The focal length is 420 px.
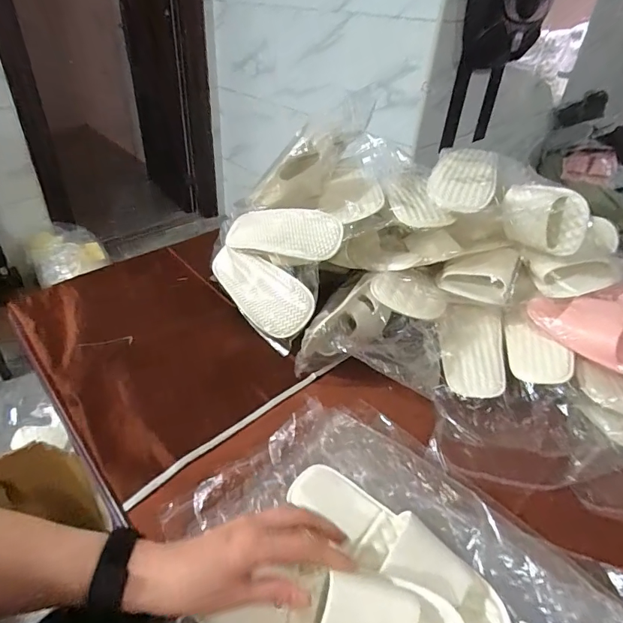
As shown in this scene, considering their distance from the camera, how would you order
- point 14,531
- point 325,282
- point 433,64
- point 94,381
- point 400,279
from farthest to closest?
point 433,64
point 325,282
point 400,279
point 94,381
point 14,531

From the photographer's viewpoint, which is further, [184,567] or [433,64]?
[433,64]

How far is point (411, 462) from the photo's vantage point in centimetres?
48.6

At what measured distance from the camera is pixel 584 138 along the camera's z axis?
6.911 ft

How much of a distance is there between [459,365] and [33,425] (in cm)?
133.7

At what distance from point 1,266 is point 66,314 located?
5.164 ft

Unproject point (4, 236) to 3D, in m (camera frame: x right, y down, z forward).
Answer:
(-1.443, -0.354, 1.890)

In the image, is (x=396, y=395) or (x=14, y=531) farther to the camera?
(x=396, y=395)

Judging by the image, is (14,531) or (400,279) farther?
(400,279)

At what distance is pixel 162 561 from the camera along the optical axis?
0.34 meters

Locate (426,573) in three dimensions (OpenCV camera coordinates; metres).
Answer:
(0.103, 0.234, 0.409)

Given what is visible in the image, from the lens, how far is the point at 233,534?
13.94 inches

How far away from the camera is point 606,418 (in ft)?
1.91

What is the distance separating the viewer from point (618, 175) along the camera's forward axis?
207.0 centimetres

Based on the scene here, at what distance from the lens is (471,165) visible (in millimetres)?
704

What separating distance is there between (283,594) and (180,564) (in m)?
0.08

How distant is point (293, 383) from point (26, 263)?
184.0cm

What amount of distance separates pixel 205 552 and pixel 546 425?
1.509 feet

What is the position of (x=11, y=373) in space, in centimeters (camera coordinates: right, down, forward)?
(-115.4, 23.3, 159.6)

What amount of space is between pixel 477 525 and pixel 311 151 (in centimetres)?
52.6

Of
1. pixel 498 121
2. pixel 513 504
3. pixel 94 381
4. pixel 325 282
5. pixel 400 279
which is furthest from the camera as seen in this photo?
pixel 498 121

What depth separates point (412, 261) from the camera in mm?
694

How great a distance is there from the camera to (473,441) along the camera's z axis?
1.847 feet
